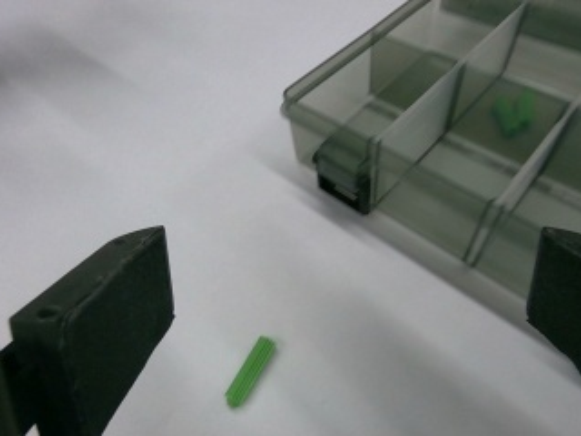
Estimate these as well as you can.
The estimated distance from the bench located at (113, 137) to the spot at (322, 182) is 13.3 cm.
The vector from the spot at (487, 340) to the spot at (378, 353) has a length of 3.9 cm.
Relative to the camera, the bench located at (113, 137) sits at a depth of 23.4 cm.
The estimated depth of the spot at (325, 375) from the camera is 13.8 cm.
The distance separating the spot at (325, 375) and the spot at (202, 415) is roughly 4.4 cm.
